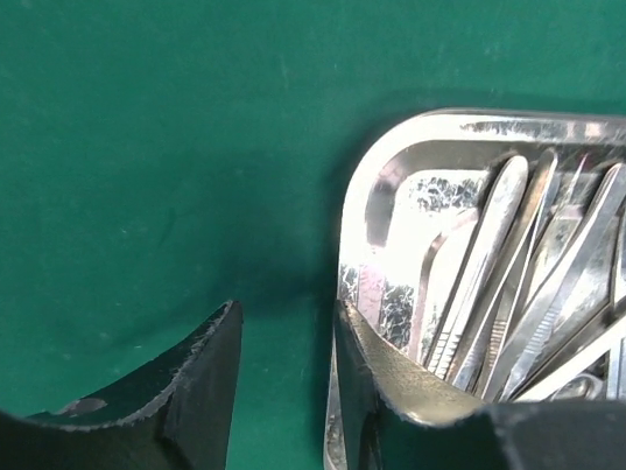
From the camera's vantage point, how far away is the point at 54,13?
4.96 inches

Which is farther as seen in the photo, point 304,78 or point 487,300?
point 487,300

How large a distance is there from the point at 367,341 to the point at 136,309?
0.09 meters

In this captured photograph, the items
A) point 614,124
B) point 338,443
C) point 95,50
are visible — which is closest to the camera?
point 95,50

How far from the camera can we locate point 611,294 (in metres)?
0.19

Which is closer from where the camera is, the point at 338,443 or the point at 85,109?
the point at 85,109

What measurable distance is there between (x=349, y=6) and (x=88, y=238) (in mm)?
111

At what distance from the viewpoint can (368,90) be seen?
14.8cm

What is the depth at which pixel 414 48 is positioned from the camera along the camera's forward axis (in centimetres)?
14.6

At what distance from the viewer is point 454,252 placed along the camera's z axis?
0.17 metres

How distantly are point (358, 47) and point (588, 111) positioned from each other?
8.9cm

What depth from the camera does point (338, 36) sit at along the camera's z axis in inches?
5.53

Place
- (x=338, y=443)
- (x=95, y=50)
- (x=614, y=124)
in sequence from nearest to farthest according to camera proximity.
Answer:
1. (x=95, y=50)
2. (x=614, y=124)
3. (x=338, y=443)

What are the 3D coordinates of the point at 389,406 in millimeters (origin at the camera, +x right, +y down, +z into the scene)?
(11, 25, 67)

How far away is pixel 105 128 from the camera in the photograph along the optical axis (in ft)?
0.45

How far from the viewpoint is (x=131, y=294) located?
157 millimetres

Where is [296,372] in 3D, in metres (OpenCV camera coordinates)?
(-0.006, 0.054, 0.178)

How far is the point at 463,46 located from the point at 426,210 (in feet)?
0.18

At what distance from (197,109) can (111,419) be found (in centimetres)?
10.2

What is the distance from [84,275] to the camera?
152 mm

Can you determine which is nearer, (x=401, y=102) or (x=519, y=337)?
(x=401, y=102)

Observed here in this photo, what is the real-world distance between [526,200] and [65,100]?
15.9 centimetres

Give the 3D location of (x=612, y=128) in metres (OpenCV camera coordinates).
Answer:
(0.109, -0.038, 0.162)
